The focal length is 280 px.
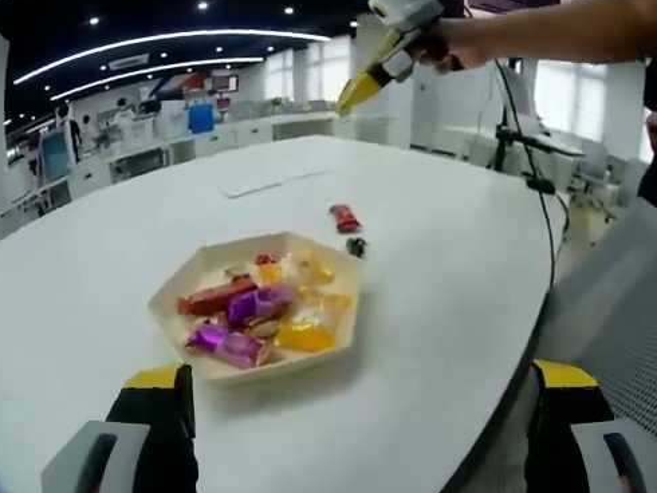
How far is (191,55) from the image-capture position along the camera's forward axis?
475.8cm

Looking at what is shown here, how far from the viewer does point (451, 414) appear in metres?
0.167

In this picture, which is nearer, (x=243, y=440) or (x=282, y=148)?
(x=243, y=440)

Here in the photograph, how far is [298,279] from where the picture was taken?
0.291 meters

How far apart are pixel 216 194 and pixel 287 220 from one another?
24.6 cm

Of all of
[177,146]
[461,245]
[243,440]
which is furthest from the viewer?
[177,146]

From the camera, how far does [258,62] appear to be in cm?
563.2

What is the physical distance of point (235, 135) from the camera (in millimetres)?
2390

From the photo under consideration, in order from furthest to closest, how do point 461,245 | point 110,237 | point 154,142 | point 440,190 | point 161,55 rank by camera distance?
point 161,55, point 154,142, point 440,190, point 110,237, point 461,245

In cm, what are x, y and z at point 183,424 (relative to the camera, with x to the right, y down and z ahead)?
(-5.2, 6.0, 7.4)

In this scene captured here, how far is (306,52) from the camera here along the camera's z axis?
515.3 cm

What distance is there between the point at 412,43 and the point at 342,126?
3056 millimetres

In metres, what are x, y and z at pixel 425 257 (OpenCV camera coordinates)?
(0.128, 0.015, 0.358)

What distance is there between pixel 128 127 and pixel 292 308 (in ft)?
7.951

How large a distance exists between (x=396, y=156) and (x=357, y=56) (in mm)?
4174

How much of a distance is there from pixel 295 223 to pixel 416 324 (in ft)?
0.903

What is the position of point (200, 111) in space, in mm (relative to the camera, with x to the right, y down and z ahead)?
(-1179, -1202, 2166)

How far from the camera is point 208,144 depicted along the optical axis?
2234mm

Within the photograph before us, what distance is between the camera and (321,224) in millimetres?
454

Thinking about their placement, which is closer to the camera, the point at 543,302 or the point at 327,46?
the point at 543,302

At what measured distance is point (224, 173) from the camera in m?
0.784

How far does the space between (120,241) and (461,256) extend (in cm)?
57.5
